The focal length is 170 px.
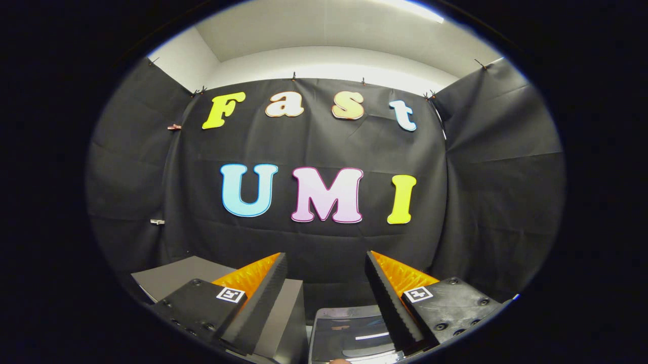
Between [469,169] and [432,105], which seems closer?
[469,169]

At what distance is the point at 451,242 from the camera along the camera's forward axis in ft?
2.501

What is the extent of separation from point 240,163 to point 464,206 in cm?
132.8

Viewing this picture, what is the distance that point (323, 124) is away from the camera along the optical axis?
32.01 inches

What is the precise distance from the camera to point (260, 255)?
0.749 m

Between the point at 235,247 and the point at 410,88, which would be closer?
the point at 235,247

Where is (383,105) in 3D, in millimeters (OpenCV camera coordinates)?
(346, -587, 863)

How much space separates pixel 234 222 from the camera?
0.757 meters

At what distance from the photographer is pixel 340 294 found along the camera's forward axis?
74.3cm

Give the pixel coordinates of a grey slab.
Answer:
(177, 275)

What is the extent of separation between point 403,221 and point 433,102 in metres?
1.078

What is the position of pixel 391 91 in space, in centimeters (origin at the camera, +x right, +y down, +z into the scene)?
(44.2, -77.0, 89.0)

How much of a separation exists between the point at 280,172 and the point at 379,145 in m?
0.540

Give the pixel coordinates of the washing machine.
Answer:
[354,333]

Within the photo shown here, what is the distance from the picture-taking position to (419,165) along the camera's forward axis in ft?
2.747

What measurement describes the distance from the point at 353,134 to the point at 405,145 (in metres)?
0.318

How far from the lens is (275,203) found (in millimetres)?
777

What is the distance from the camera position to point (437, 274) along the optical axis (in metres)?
0.777
